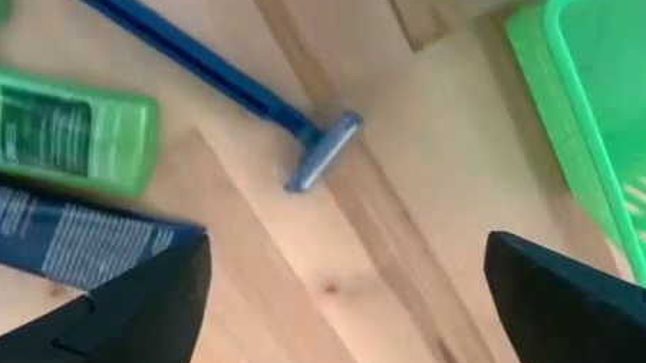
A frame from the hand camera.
- Test item: indicate whether the dark tube at 46,234 is located left or right of the gripper.
(A) right
(B) left
- B
- I need to point straight at the blue razor at 217,68. How much left/right, how much up/down?
(A) 47 millimetres to the left, 34 millimetres down
(B) 47 millimetres to the left, 34 millimetres up
(C) 47 millimetres to the right, 34 millimetres down
(D) 47 millimetres to the right, 34 millimetres up
- B
- Depth of the dark tube at 46,234 from the viewer?
(A) 89 millimetres
(B) 171 millimetres
(C) 24 millimetres
(D) 46 millimetres
- B
- left or right of the gripper, the green Pert bottle at 16,118?
(A) left
(B) right
- A
- How far above or below the gripper's pointing line is the green Pert bottle at 16,118 in the wrist camera image?
(A) 21 millimetres down
(B) 21 millimetres up
- B
- How much does the wrist need to advance for the fingertips to be even with the green Pert bottle at 16,118?
(A) 105 millimetres
(B) 28 millimetres
(C) 54 millimetres
(D) 14 millimetres
- C
